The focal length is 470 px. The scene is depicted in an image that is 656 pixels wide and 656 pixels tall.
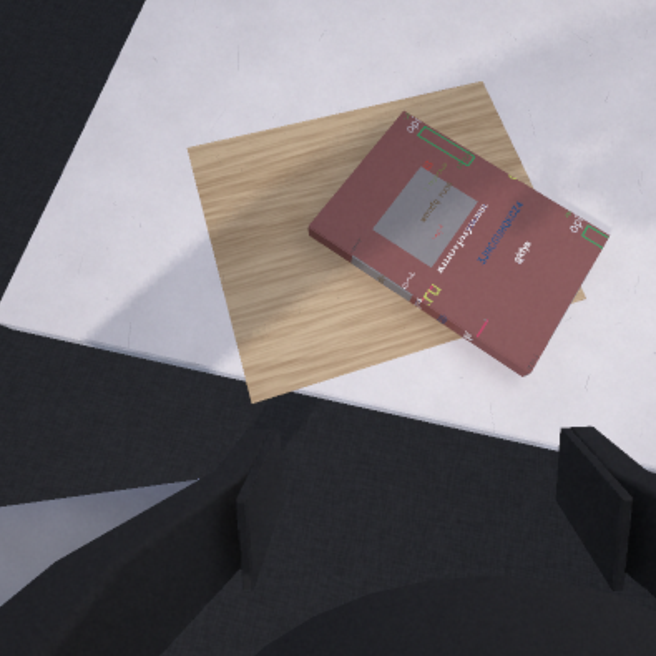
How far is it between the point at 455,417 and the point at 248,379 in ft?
0.532

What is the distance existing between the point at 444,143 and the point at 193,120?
22.8 cm

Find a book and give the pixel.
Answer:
(460,241)

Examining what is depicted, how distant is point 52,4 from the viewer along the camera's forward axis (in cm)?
167.3

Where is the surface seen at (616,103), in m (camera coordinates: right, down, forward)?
(0.284, -0.221, 0.434)

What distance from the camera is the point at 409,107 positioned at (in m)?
0.436

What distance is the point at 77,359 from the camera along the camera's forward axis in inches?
52.69

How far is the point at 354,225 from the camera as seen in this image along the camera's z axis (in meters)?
0.386

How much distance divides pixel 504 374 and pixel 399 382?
0.084 m

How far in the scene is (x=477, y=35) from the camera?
0.459 meters

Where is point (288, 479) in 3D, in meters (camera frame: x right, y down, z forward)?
(-0.098, 0.386, 1.241)

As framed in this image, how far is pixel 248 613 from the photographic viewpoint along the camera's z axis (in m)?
1.164

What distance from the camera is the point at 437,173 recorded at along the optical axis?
0.398 meters

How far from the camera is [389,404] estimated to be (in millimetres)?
363
